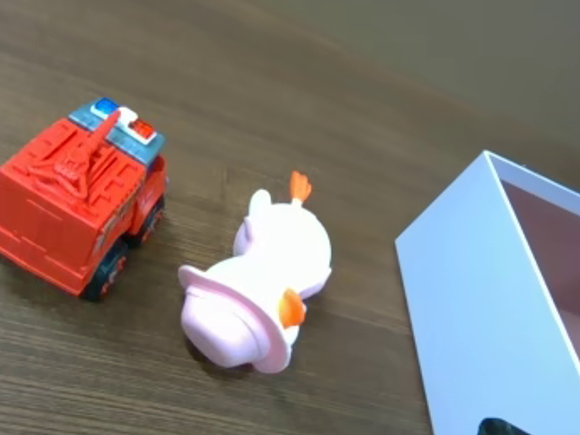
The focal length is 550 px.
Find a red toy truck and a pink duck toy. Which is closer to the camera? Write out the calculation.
Red toy truck: at (74, 210), depth ≈ 20.5 cm
Pink duck toy: at (242, 311), depth ≈ 24.1 cm
Depths: 20.5 < 24.1
Answer: red toy truck
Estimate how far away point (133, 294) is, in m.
0.275
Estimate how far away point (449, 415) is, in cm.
28.8
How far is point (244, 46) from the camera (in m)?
0.500
